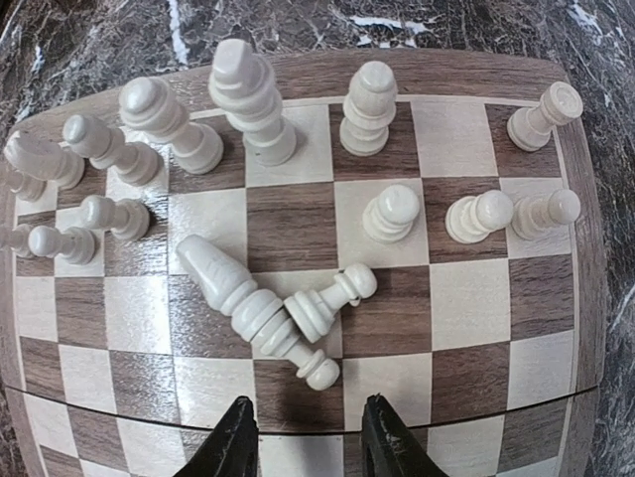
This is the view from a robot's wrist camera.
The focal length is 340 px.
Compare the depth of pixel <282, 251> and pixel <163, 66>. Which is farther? Pixel <163, 66>
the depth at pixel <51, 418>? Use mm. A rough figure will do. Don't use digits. One hundred fifteen millimetres
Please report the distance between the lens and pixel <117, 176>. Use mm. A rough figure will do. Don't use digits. One hundred thirteen millimetres
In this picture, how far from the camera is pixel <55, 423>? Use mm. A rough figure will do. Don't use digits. One hundred fifteen millimetres
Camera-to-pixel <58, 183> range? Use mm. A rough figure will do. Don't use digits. One hundred eighteen millimetres
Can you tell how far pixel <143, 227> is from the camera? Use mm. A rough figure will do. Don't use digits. One hundred sixteen millimetres
